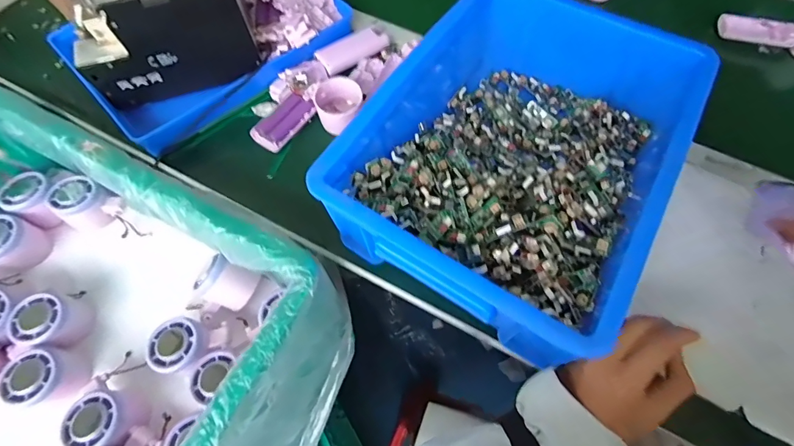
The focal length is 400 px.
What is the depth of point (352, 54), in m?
0.551
